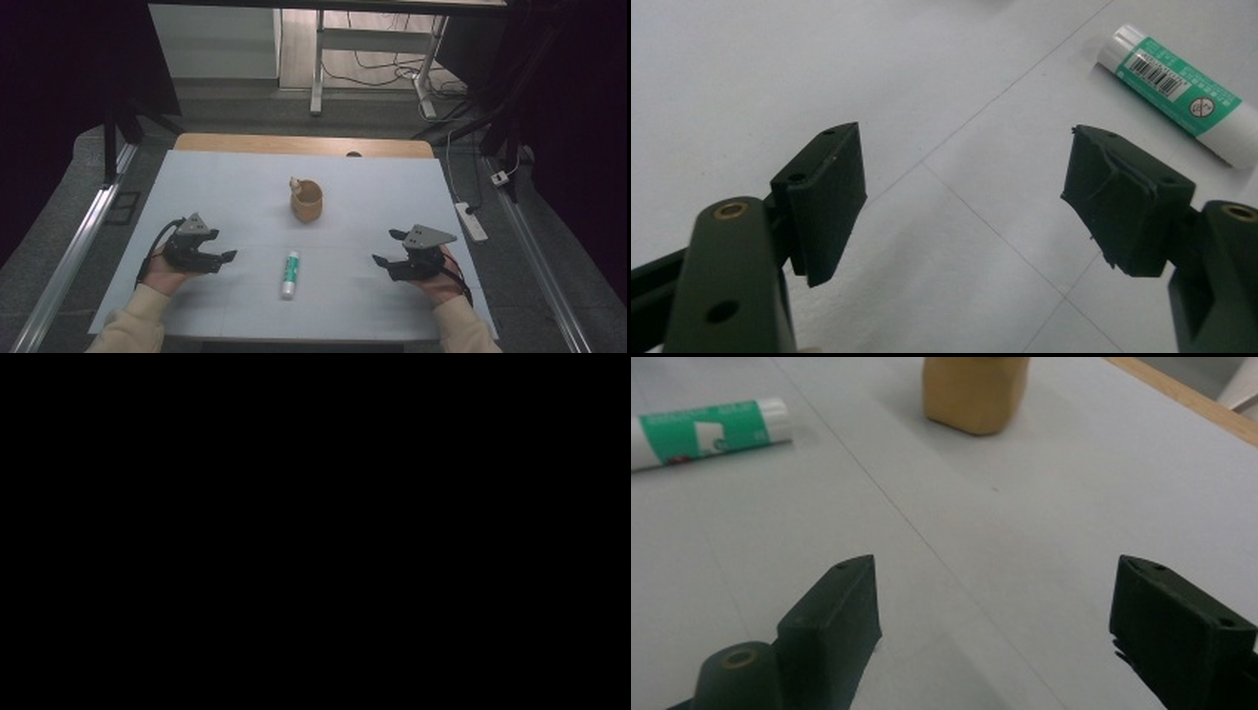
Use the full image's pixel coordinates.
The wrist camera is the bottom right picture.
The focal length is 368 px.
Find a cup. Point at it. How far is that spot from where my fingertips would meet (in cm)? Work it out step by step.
Where the fingertips would meet: pixel (991, 581), depth ≈ 11.2 cm
Cup: pixel (973, 391), depth ≈ 23.7 cm
Forward = object depth - fingertip depth = 23.7 - 11.2 = 12.5 cm
Right of the fingertips ≈ -0.1 cm
Down from the fingertips ≈ -11.5 cm
Straight-line distance = √(forward² + right² + down²) = √(12.5² + (-0.1)² + (-11.5)²) = 17.0 cm
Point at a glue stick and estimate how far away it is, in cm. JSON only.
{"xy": [697, 434], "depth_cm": 19.8}
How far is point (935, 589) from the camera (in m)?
0.180
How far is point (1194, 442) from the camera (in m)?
0.302
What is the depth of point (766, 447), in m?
0.227
